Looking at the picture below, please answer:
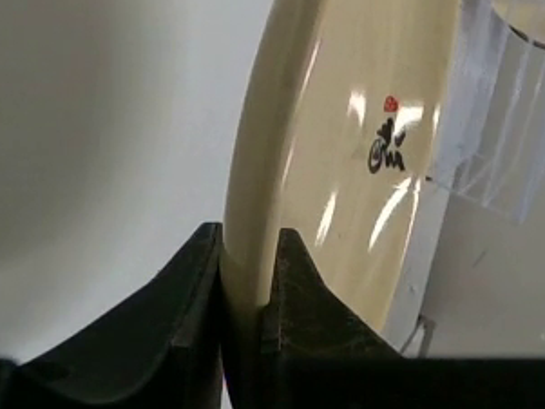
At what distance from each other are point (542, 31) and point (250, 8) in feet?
1.85

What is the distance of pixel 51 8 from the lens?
0.20 meters

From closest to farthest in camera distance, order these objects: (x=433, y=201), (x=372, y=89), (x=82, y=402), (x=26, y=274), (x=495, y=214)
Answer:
(x=82, y=402), (x=372, y=89), (x=26, y=274), (x=433, y=201), (x=495, y=214)

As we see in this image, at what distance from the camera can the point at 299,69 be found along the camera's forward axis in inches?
4.17

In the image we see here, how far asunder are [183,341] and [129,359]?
0.035 ft

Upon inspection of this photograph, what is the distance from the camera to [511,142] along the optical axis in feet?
3.53

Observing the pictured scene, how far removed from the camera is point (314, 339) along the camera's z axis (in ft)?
0.29

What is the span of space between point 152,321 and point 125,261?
0.642 ft

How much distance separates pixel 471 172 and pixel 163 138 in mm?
906

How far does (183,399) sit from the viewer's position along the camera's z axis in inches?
3.48

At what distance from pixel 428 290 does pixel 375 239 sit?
1021 mm

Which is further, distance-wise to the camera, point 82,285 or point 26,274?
point 82,285

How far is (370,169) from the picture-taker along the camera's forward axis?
20.9cm

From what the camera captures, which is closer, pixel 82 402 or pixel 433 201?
pixel 82 402

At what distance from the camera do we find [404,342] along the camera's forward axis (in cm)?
106.5

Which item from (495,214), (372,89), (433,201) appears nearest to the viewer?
(372,89)

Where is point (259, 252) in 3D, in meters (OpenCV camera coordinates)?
(-0.002, 0.007, 0.111)

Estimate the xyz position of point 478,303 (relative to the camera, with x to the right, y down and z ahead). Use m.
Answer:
(0.337, 0.160, 1.170)

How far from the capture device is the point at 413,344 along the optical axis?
115.6 cm

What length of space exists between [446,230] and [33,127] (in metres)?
1.02

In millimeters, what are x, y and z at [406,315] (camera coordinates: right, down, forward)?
(187, 155, 1004)

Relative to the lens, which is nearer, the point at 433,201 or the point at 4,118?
the point at 4,118

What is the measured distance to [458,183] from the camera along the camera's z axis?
110.6 centimetres
